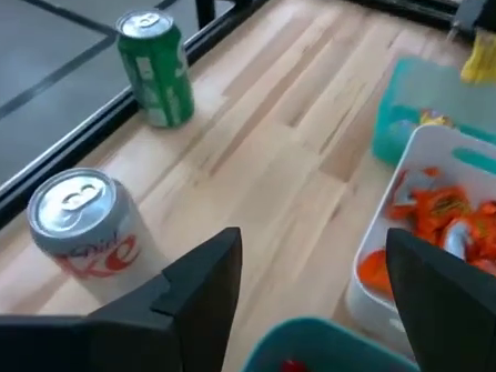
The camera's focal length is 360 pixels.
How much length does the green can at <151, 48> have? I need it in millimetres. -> 125
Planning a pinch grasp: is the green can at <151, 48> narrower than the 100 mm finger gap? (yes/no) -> Yes
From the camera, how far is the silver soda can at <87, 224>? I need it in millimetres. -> 222
